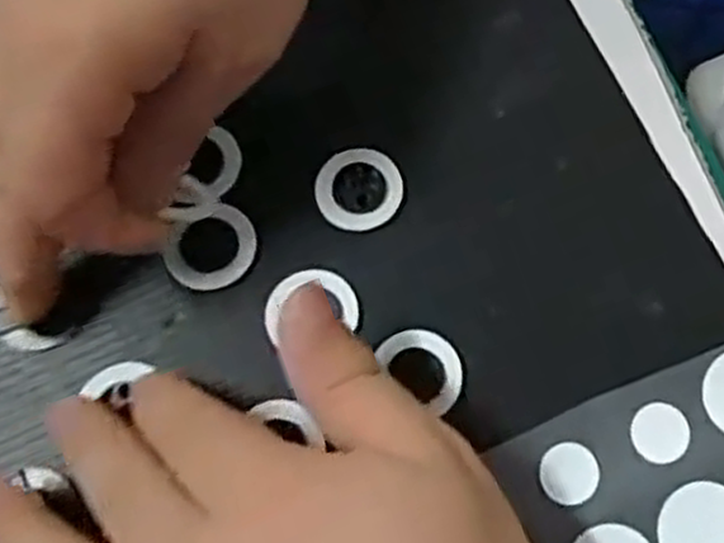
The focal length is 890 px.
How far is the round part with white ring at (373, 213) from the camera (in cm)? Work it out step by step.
Endpoints: (314, 190), (405, 190)
True size ~ 3.0 cm
Size in pixels = 405 - 314 = 91 px
Distance = focal length * true size / size in pixels = 890 * 3.0 / 91 = 29.3 cm
